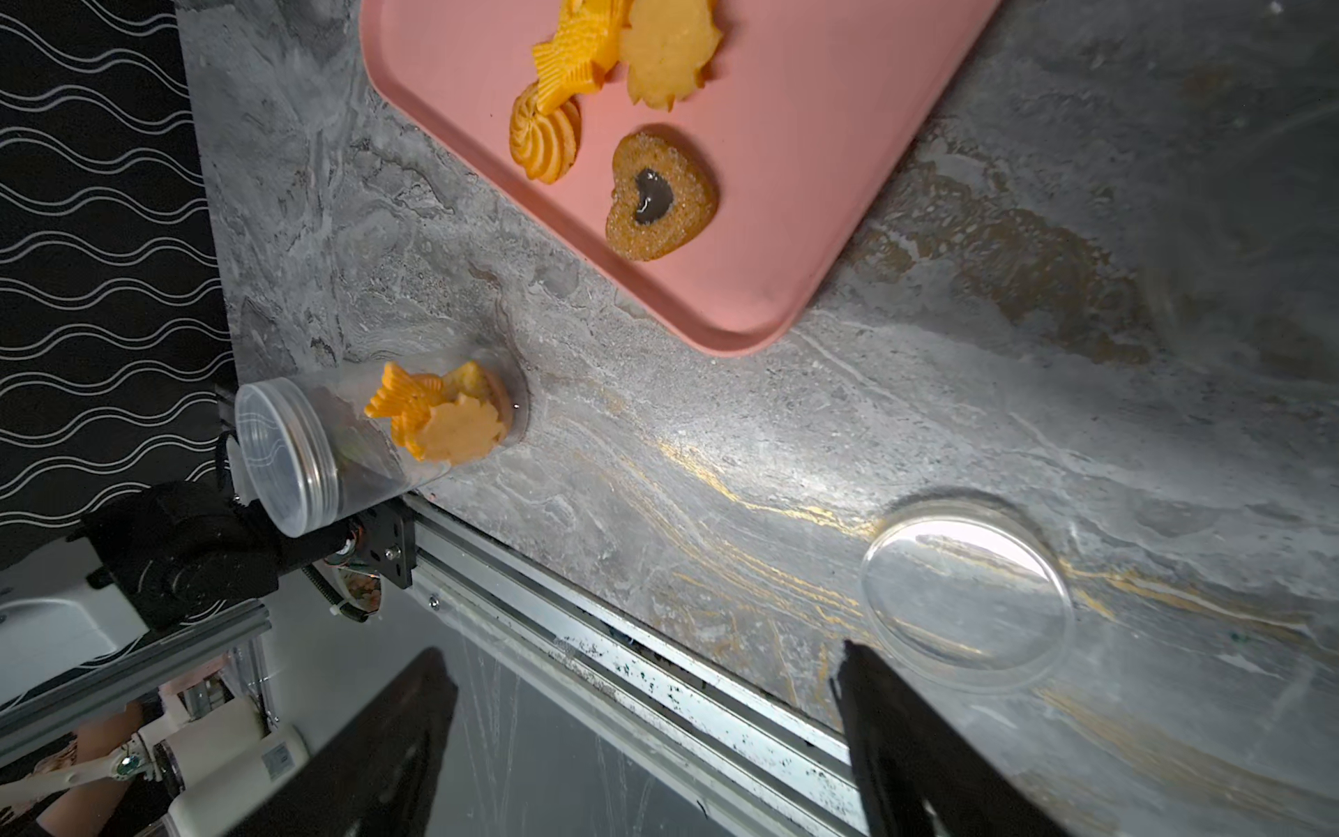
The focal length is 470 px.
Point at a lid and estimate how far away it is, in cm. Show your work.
Position in the image: (969, 608)
Edges: (883, 641), (1047, 551)
Span in pixels = sqrt((1047 - 883)^2 + (641 - 551)^2) = 187 px
True span: about 6.8 cm
Distance = focal length * true span / span in pixels = 470 * 6.8 / 187 = 17.1 cm
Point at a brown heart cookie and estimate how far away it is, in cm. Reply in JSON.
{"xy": [662, 210], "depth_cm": 19.6}
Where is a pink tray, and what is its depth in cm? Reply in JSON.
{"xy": [830, 77], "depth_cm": 16.3}
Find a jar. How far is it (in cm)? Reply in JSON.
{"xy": [328, 463], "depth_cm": 19.7}
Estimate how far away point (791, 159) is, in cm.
17.4
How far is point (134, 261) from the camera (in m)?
0.496
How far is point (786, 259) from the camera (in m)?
0.183
